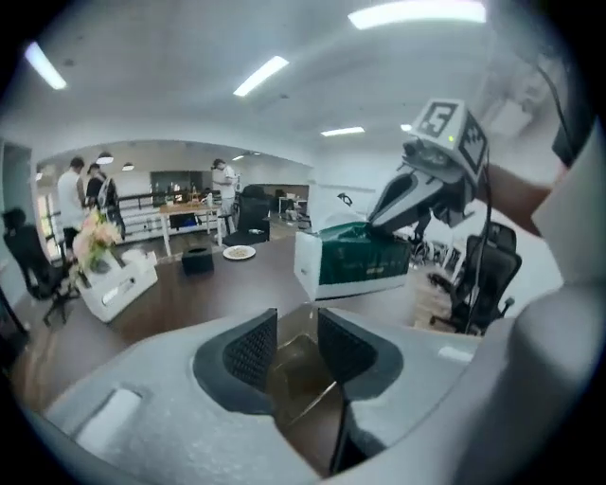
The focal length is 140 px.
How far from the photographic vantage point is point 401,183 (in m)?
0.171

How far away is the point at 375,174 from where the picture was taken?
396.7 centimetres

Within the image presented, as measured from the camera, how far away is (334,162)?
462.6cm

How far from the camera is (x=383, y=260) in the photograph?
16.7 cm

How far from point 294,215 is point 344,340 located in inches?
188.89

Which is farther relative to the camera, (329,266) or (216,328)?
(329,266)

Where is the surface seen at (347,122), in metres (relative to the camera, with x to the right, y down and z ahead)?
(1.391, -3.396, 3.307)

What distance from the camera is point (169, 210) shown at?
170.1cm

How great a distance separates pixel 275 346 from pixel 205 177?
536.7cm

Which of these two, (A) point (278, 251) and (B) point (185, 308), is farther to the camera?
(A) point (278, 251)

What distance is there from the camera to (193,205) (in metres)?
2.067

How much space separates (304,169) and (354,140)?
2108mm

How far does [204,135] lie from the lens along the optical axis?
239.4cm

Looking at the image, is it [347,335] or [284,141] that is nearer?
[347,335]

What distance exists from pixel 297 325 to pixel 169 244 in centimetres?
312.6

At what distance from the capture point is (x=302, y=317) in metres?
0.274

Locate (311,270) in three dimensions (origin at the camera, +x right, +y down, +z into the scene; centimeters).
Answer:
(1.3, 3.4, 16.2)

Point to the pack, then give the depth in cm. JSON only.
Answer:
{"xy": [365, 261], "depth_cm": 15.9}
